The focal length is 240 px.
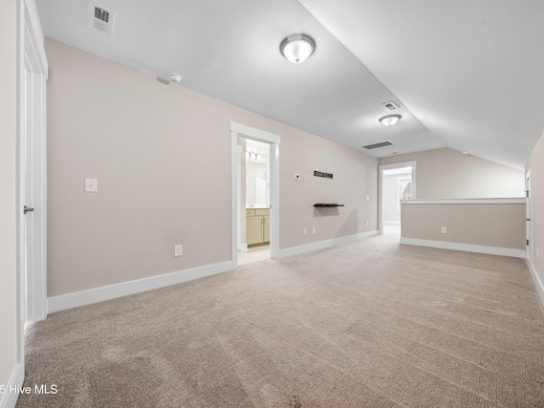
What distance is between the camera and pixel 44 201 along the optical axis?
197cm

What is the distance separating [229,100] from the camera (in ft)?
10.4

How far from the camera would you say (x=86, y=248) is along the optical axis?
220 cm

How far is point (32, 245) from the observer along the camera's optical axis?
1914 millimetres

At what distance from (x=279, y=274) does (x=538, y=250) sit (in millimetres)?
2974

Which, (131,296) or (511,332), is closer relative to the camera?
(511,332)

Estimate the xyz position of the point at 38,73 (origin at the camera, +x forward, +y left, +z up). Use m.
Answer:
(1.94, 1.88, 1.06)

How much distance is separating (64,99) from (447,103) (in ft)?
12.8

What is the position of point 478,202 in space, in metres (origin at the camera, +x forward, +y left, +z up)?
(4.39, -3.92, 0.04)

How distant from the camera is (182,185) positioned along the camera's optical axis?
2.82 m

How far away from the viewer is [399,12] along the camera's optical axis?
4.87 feet

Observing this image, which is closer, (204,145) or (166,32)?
(166,32)

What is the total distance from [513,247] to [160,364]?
552cm

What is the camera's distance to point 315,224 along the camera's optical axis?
476 cm

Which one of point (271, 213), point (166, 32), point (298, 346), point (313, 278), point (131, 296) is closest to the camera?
point (298, 346)

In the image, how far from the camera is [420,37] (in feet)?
5.41

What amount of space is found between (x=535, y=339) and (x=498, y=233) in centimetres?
351

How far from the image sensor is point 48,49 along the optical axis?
204 centimetres

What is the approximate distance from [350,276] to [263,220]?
268 cm

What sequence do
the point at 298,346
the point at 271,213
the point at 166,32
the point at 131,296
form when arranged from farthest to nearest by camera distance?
the point at 271,213 > the point at 131,296 > the point at 166,32 > the point at 298,346

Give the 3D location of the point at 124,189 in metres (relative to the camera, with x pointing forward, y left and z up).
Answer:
(2.42, 1.49, 0.14)

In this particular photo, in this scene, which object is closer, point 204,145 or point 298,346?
point 298,346

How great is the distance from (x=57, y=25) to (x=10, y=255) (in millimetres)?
1858
